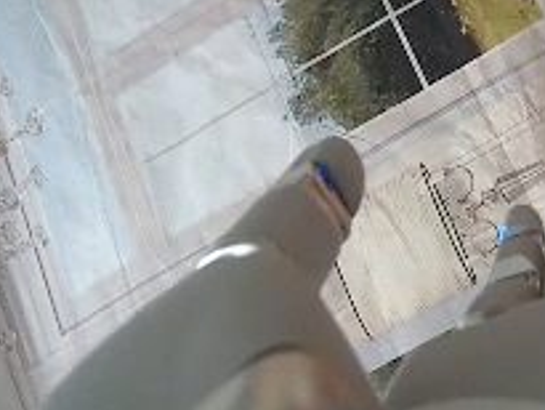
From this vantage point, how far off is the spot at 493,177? 501 mm
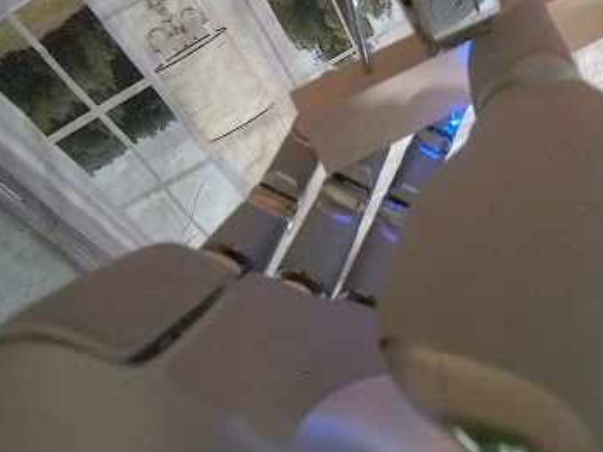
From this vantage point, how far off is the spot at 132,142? 630 mm
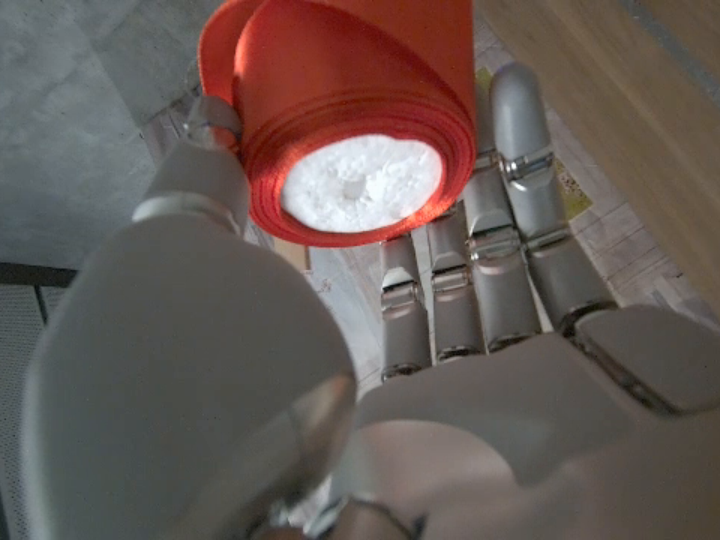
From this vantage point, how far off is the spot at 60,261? 1311 mm
